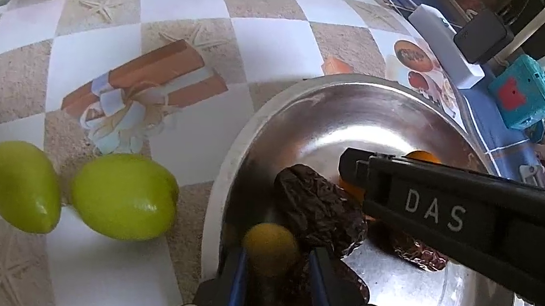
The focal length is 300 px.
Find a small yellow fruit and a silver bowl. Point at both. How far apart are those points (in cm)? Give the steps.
Small yellow fruit: pixel (270, 246), depth ≈ 13.8 cm
Silver bowl: pixel (319, 117), depth ≈ 18.0 cm
Gap in the image plane ≈ 7.5 cm
Depth gap = 18.0 - 13.8 = 4.2 cm
Total distance = √(gap in the image plane² + depth gap²) = √(7.5² + 4.2²) = 8.6 cm
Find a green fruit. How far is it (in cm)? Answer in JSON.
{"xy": [125, 196], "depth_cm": 11.3}
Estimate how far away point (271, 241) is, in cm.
13.9
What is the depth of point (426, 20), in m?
0.302
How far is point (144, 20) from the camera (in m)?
0.183
